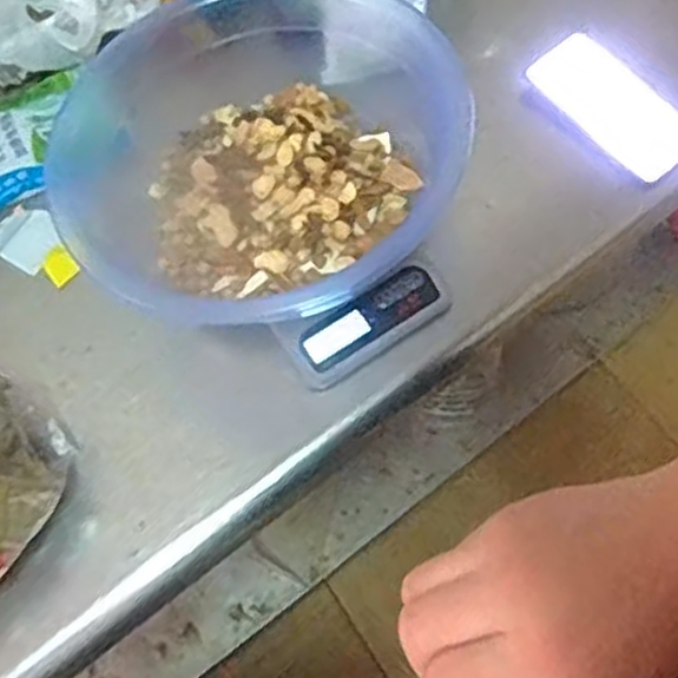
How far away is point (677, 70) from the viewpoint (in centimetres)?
89.4

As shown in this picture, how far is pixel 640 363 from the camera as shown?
137.7 cm

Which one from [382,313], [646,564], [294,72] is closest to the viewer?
[646,564]

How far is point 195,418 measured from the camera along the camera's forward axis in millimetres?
700

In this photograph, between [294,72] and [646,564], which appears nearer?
[646,564]

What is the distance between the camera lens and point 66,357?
706 millimetres

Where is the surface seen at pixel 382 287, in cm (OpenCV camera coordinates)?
(3.5, -4.3, 68.4)

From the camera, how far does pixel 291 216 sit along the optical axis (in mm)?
663

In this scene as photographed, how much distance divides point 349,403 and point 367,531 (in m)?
0.529

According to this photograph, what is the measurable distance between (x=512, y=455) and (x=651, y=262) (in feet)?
1.187

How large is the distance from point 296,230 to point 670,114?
0.335 metres

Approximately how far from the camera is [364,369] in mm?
703

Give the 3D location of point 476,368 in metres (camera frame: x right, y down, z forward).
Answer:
(0.191, 0.037, 1.201)

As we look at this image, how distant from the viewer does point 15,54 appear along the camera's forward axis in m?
0.747

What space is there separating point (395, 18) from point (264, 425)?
0.336 m

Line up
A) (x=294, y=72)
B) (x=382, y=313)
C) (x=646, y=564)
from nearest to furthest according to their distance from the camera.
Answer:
(x=646, y=564), (x=382, y=313), (x=294, y=72)

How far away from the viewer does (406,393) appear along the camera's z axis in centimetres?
71.5

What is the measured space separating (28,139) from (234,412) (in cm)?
30.2

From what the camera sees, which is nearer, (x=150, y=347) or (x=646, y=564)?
(x=646, y=564)

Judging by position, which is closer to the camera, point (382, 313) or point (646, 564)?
point (646, 564)

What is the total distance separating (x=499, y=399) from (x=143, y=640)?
54.4 centimetres

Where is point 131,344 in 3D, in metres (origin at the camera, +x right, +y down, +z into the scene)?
(-0.164, 0.002, 0.708)

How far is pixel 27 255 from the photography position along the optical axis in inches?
29.28
